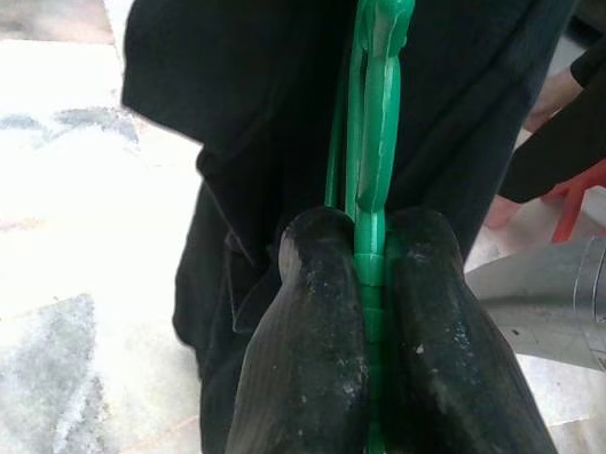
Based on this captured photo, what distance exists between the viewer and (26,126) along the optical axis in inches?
34.03

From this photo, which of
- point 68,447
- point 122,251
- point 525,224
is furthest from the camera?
point 525,224

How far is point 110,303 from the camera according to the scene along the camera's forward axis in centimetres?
76.6

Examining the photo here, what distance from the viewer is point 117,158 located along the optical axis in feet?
2.877

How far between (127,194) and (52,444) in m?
0.409

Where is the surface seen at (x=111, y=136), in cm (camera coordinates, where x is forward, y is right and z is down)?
(89.1, -36.3, -17.2)

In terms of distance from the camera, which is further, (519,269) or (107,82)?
(107,82)

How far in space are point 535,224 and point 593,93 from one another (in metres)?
0.379

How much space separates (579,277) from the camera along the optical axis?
31.1cm

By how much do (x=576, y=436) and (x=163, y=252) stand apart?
865 mm

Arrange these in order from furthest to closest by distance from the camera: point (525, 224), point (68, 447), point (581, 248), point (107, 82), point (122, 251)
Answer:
1. point (525, 224)
2. point (107, 82)
3. point (122, 251)
4. point (68, 447)
5. point (581, 248)

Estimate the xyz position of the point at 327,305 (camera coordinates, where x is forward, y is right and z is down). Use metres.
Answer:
(0.064, 0.003, 0.011)

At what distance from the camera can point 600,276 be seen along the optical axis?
298mm

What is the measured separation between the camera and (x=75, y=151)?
0.864 m

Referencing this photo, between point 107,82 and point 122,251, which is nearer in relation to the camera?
point 122,251

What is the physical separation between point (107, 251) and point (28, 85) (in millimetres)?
379

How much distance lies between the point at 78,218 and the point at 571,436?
1.005m

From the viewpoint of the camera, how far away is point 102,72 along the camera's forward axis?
0.940 m

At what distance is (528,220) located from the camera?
1.107 m

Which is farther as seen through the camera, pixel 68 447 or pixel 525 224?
pixel 525 224

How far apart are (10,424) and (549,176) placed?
982mm

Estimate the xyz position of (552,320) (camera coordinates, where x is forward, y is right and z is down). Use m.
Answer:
(0.330, 0.183, 0.069)

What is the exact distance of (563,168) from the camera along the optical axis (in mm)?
856
